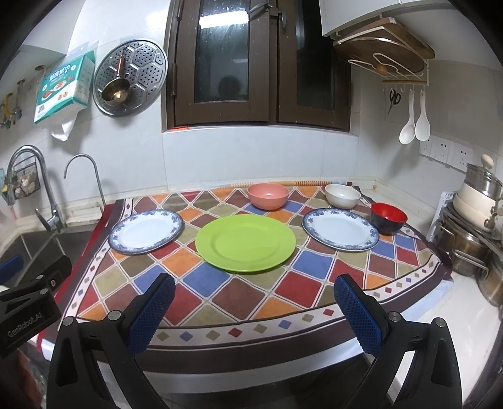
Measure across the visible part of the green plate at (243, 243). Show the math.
True span ≈ 20.5 cm
Opposite edges: (195, 243), (295, 243)
Span in pixels = 295 - 195 = 100 px
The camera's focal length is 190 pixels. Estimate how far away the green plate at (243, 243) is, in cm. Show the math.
Distance = focal length · true span / span in pixels = 190 · 20.5 / 100 = 39.0 cm
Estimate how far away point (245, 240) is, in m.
0.42
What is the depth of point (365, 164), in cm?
73.7
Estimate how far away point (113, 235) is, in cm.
40.1
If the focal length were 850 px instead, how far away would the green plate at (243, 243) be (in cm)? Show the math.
Distance = focal length · true span / span in pixels = 850 · 20.5 / 100 = 174.2 cm
